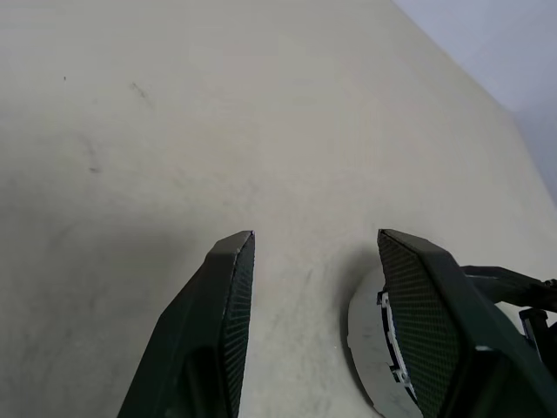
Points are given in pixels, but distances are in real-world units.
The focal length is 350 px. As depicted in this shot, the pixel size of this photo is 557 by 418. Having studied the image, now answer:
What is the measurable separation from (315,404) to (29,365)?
10.9 centimetres

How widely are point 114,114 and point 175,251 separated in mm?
67

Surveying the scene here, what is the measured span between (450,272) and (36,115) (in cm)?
14.9

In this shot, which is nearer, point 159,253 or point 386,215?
point 159,253

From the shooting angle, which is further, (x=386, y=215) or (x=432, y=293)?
(x=386, y=215)

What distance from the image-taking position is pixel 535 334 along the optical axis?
0.661ft

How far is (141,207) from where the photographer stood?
0.14 metres

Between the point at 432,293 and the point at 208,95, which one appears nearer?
the point at 432,293

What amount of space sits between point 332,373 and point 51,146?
153 millimetres

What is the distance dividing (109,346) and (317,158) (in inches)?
6.36

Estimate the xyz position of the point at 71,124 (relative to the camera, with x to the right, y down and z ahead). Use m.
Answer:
(-0.083, -0.034, 0.136)

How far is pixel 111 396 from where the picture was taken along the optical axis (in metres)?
0.10

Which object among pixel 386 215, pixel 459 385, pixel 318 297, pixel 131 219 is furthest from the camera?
pixel 386 215

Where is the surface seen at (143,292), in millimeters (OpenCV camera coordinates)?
(-49, 29, 124)

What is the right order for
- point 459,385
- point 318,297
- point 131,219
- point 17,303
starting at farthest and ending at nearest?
point 318,297
point 131,219
point 17,303
point 459,385

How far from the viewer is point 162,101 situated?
17.0cm

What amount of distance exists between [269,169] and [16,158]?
115 mm

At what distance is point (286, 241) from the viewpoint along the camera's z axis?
0.583 ft

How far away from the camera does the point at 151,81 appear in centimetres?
17.1

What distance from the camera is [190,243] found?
0.471ft

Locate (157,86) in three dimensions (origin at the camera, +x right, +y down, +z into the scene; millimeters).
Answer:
(-61, -62, 172)

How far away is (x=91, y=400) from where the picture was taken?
102 mm

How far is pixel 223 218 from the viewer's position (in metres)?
0.16
